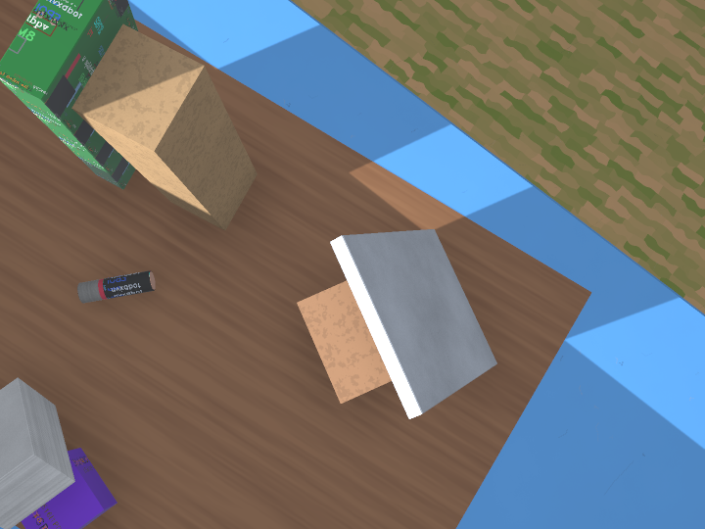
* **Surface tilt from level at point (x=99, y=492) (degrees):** 89
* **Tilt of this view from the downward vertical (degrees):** 9
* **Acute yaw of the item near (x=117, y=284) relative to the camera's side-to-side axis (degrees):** 10
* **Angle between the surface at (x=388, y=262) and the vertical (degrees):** 29
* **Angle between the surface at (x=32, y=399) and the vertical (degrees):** 0
